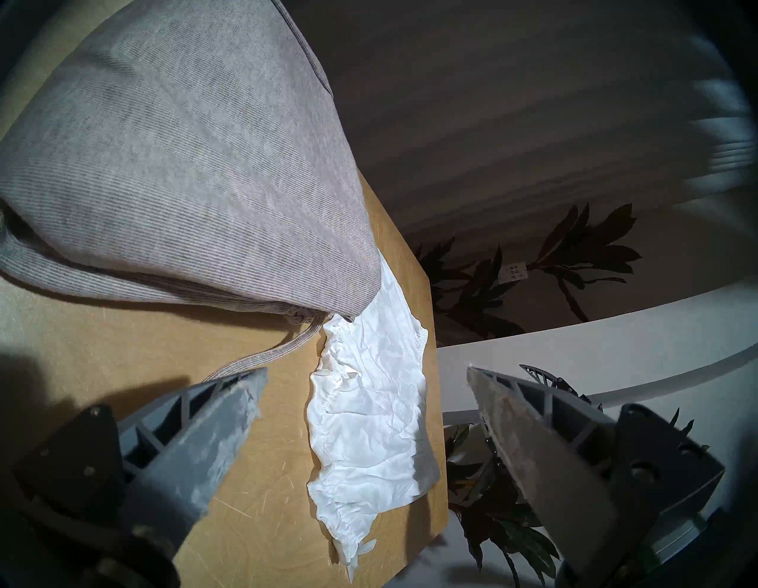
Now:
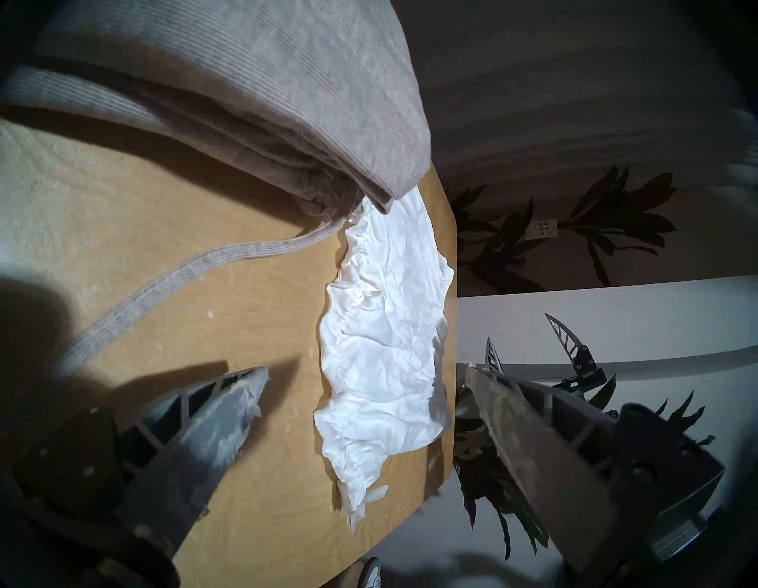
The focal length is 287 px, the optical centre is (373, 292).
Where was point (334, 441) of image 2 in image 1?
[326, 506]
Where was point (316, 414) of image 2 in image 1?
[309, 485]
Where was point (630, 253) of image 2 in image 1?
[600, 285]
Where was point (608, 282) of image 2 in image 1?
[582, 315]
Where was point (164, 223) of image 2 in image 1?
[185, 358]
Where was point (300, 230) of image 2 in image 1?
[286, 335]
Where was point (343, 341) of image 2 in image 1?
[328, 419]
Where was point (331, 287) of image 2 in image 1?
[314, 376]
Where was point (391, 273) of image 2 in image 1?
[366, 349]
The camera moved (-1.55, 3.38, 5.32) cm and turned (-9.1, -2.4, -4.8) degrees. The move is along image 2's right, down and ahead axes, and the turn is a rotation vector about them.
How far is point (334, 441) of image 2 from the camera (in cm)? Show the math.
In image 1: (326, 506)
Lens distortion: too large to triangulate
Estimated depth: about 20.6 cm
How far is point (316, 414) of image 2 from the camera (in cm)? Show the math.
In image 1: (309, 485)
Lens distortion: too large to triangulate
Estimated depth: about 19.8 cm
